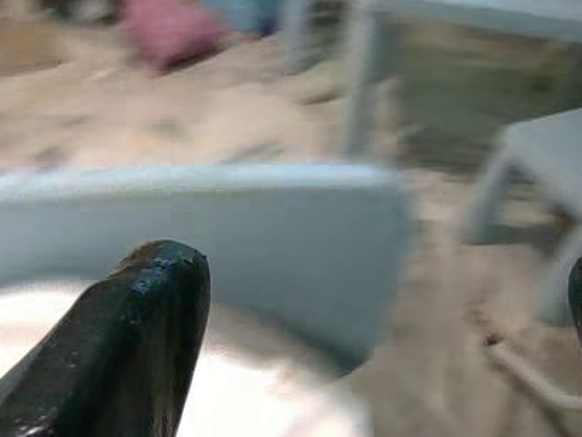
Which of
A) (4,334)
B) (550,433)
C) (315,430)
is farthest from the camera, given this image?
(550,433)

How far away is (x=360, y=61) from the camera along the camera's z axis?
3.702 ft

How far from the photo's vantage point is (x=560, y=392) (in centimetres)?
79.7

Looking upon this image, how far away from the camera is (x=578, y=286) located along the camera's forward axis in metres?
0.10

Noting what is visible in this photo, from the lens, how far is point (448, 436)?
0.85 meters

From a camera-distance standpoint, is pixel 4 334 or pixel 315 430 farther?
pixel 4 334

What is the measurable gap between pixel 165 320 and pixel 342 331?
12.70 inches

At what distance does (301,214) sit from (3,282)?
0.563 feet

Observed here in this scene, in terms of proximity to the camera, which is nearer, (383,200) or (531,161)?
(383,200)

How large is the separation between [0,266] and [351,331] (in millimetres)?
217

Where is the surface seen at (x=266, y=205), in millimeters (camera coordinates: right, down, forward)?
(-13, -7, 332)

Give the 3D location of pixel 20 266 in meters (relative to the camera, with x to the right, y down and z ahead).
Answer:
(-0.149, 0.027, 0.332)

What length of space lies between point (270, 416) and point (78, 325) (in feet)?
0.60

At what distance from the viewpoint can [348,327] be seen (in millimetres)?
390

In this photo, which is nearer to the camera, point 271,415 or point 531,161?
point 271,415

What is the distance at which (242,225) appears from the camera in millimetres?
336

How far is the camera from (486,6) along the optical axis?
102.2 centimetres

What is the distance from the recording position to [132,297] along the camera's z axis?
0.247 feet

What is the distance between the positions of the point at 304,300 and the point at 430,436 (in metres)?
0.59

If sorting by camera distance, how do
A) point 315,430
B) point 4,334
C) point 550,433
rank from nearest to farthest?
point 315,430, point 4,334, point 550,433

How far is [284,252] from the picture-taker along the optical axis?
1.150ft

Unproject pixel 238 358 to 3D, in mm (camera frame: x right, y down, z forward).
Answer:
(-26, 72, 292)

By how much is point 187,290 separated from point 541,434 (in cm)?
93.2
